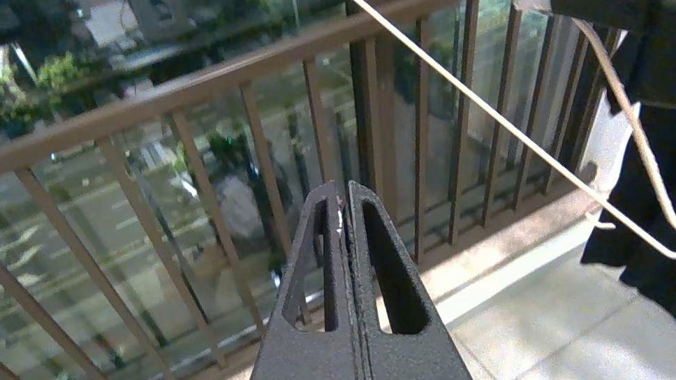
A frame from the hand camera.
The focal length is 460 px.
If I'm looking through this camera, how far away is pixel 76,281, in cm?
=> 85.5 centimetres
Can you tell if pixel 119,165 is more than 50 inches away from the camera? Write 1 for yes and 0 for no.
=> 0
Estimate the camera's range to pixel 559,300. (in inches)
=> 60.7 inches
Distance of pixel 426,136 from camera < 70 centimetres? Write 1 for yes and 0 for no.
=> 0
